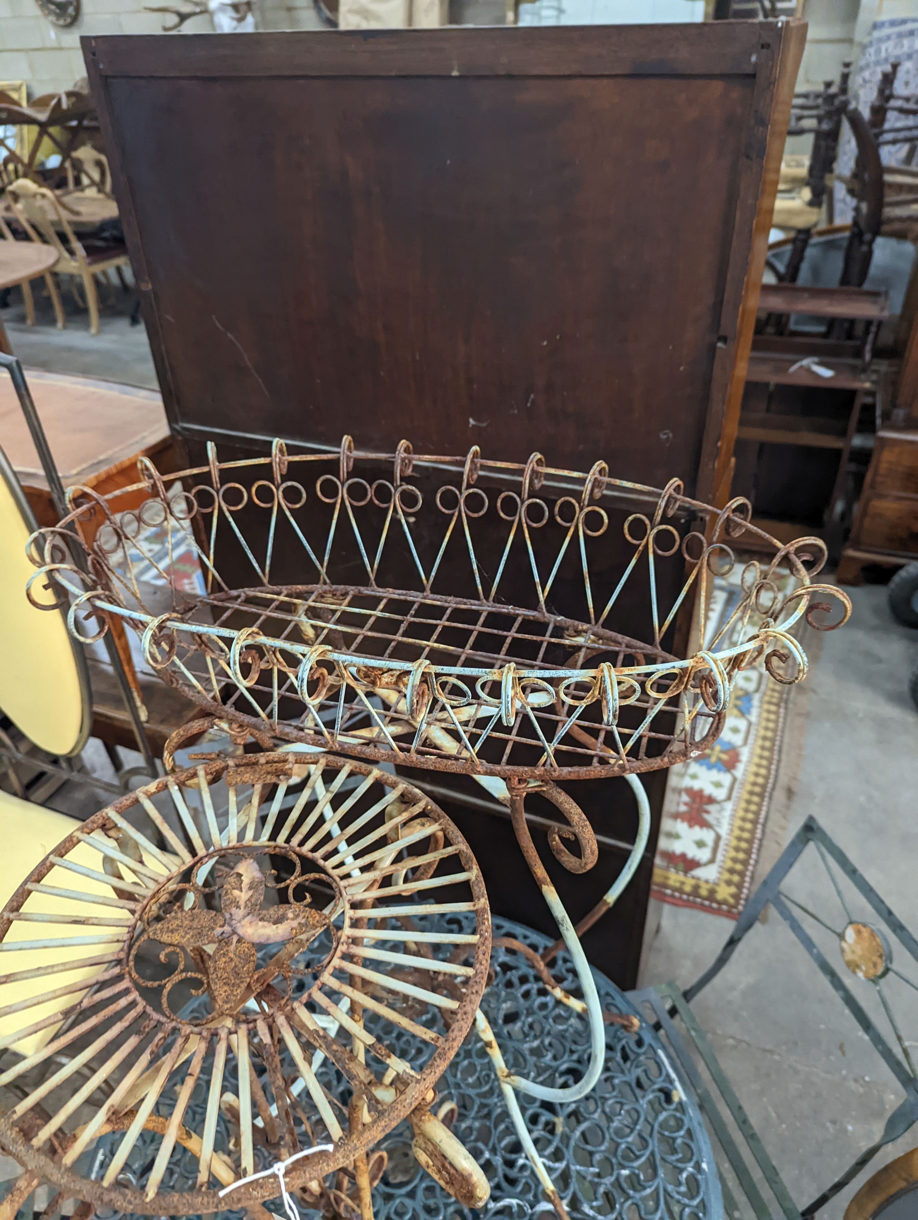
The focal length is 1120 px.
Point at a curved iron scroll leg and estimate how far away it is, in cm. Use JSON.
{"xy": [574, 954], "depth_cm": 114.0}
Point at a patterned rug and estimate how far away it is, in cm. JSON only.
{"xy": [723, 788], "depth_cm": 213.4}
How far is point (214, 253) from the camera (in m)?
1.32
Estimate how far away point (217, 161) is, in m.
1.26
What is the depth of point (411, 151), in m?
1.18
